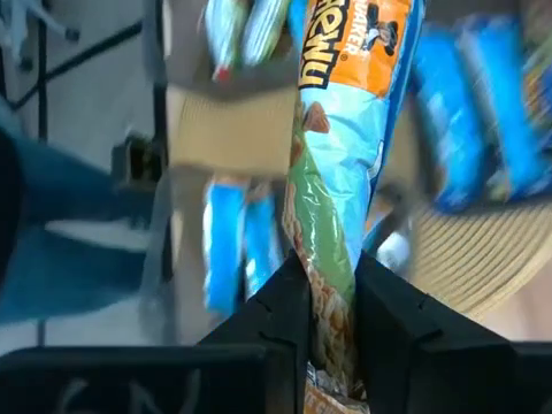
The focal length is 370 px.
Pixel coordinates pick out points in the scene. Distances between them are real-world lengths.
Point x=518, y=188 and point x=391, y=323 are 0.20 meters apart.
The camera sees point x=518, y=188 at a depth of 0.22 meters.
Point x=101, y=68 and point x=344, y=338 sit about 2.13 meters from each other.
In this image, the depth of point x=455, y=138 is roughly 0.24 meters.
